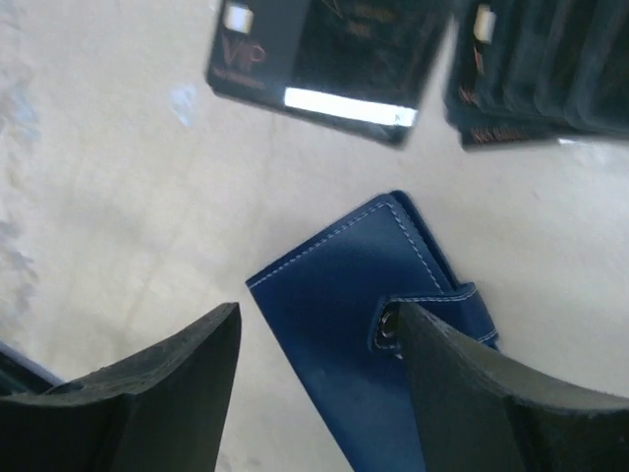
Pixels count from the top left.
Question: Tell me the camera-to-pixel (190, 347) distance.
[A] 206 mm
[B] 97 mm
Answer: [B] 97 mm

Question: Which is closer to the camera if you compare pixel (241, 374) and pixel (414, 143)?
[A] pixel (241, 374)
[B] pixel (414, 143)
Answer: [B] pixel (414, 143)

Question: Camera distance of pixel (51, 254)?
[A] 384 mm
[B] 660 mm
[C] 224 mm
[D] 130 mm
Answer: [C] 224 mm

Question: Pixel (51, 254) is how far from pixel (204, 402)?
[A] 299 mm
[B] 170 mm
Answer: [B] 170 mm

